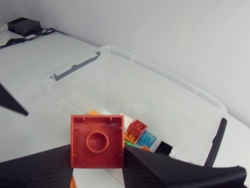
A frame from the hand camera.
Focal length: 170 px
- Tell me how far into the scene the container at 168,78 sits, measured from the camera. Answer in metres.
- 0.297 metres
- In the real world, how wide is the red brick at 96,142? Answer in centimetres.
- 3.1 centimetres
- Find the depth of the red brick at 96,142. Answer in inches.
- 4.0 inches
